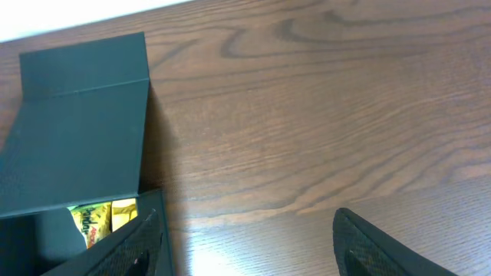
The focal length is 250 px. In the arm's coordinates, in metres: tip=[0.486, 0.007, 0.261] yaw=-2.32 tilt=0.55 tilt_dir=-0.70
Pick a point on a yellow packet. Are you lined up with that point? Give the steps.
Yellow packet: at (90, 215)
Spot straight below the gripper: (250, 183)
Offset right in the picture ≈ -0.216 m
Offset up in the picture ≈ -0.042 m
Picture right, in the arm's axes = (cos(yaw), sin(yaw)) = (cos(-2.32), sin(-2.32)) = (-0.681, -0.732)
Picture up, in the arm's axes = (-sin(yaw), cos(yaw)) = (0.732, -0.681)
Move = offset right × picture right + offset up × picture up = -0.216 × (-0.681, -0.732) + (-0.042) × (0.732, -0.681) = (0.116, 0.187) m
Target = tip + move = (0.486, 0.007) + (0.116, 0.187) = (0.602, 0.194) m
Distance to move = √(0.116² + 0.187²) = 0.220 m
Lined up (within 0.02 m)? 0.220 ≥ 0.02, so no
